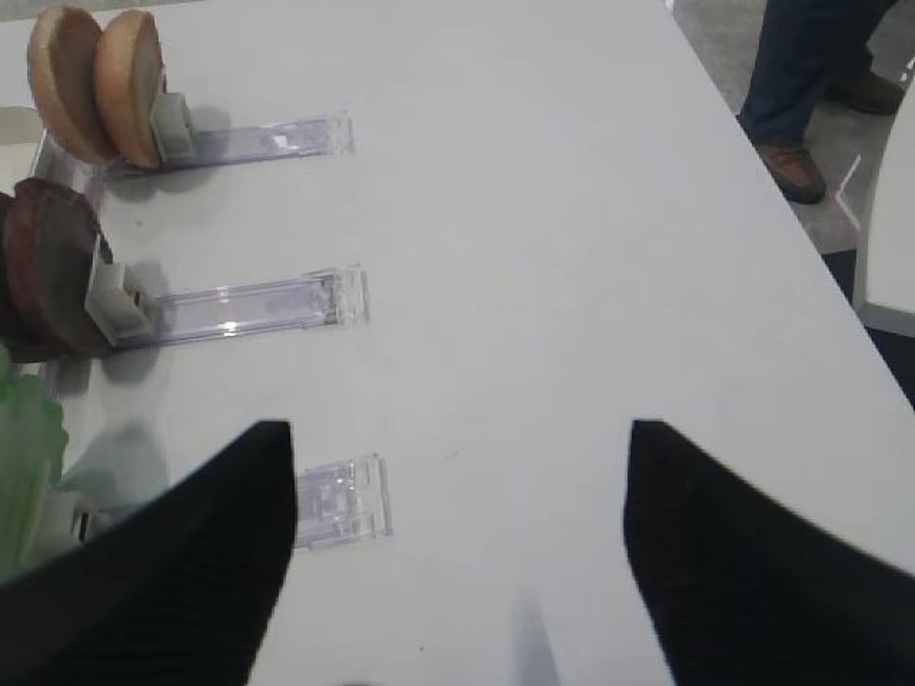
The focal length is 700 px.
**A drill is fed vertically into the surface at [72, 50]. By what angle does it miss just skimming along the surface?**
approximately 6 degrees

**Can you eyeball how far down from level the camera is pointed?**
approximately 56 degrees

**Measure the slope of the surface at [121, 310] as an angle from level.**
approximately 89 degrees

